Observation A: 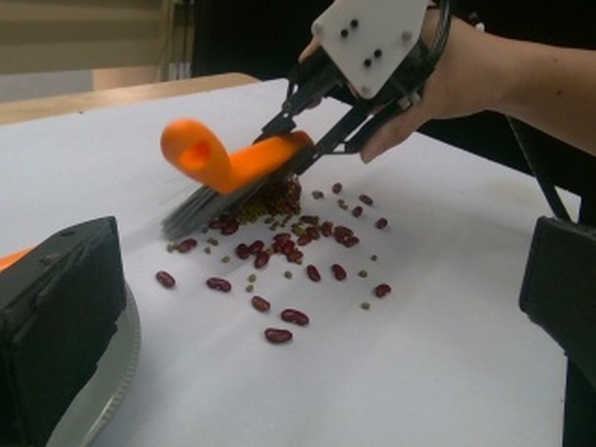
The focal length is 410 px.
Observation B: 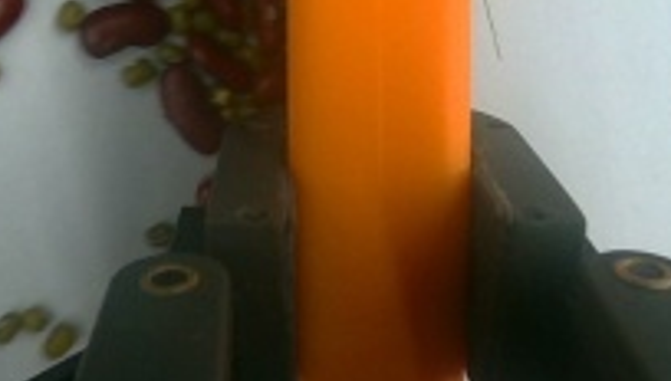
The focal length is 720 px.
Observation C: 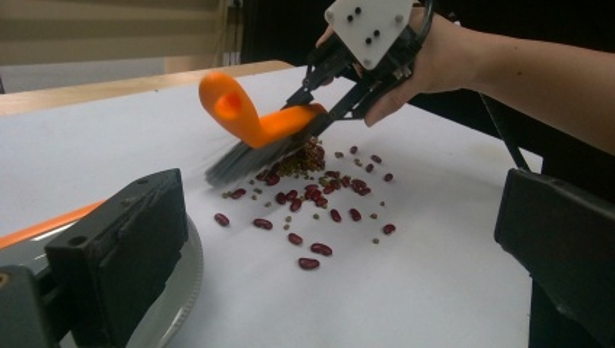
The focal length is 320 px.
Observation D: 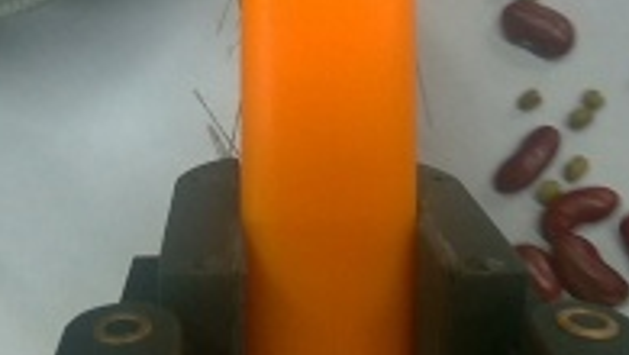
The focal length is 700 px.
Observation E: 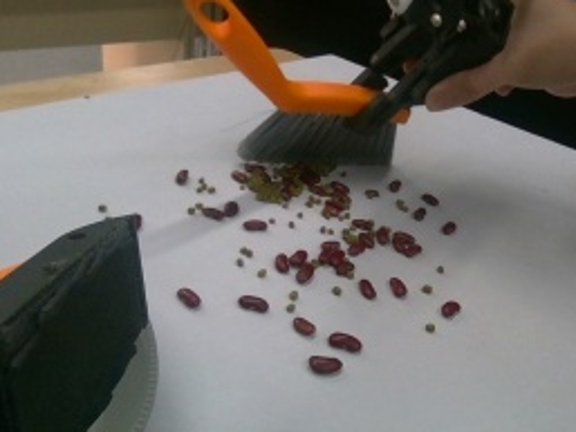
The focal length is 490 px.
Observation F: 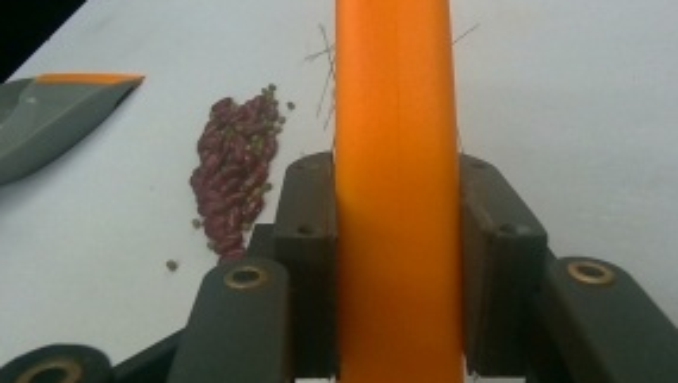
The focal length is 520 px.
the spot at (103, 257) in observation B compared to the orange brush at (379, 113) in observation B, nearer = orange brush at (379, 113) in observation B
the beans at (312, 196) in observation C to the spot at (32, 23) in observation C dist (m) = 1.455
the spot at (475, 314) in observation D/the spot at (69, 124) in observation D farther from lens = spot at (69, 124) in observation D
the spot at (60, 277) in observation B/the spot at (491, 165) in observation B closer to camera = spot at (491, 165) in observation B
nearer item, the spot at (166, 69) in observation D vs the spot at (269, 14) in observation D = spot at (269, 14) in observation D
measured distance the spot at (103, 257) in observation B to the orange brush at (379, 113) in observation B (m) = 0.072
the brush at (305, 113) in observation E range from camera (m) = 0.360
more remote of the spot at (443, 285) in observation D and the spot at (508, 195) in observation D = spot at (508, 195) in observation D
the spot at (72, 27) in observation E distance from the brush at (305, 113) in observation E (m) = 1.476
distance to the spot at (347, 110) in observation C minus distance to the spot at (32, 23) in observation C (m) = -0.878
